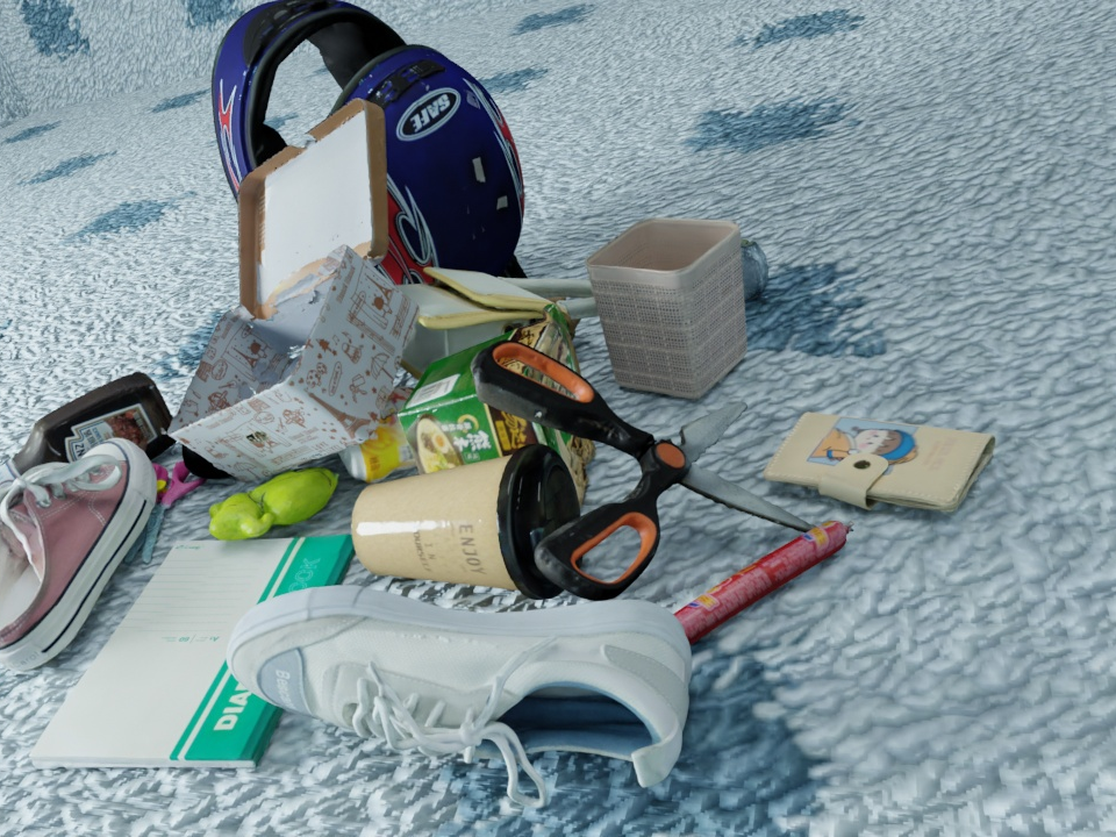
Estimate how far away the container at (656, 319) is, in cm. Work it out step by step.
Opposite edges: (666, 218), (667, 396)
True size parallel to the image plane ≈ 13.5 cm
Size in the image = √((667 − 666)² + (396 − 218)²) = 178 px
Focal length ≈ 1070 px
Distance = focal length × true size ÷ size in the image = 1070 × 13.5 ÷ 178 = 81.2 cm
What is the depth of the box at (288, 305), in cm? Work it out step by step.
Opposite edges: (368, 102), (252, 481)
True size parallel to the image plane ≈ 30.6 cm
Size in the image = √((368 − 252)² + (481 − 102)²) = 396 px
Distance = focal length × true size ÷ size in the image = 1070 × 30.6 ÷ 396 = 82.7 cm
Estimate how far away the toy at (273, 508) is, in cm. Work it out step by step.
Opposite edges: (208, 528), (338, 479)
True size parallel to the image plane ≈ 10.2 cm
Size in the image = √((338 − 208)² + (528 − 479)²) = 139 px
Distance = focal length × true size ÷ size in the image = 1070 × 10.2 ÷ 139 = 78.5 cm
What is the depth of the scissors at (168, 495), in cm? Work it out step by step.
Opposite edges: (200, 477), (142, 561)
True size parallel to the image plane ≈ 8.1 cm
Size in the image = √((200 − 142)² + (561 − 477)²) = 102 px
Distance = focal length × true size ÷ size in the image = 1070 × 8.1 ÷ 102 = 85.0 cm
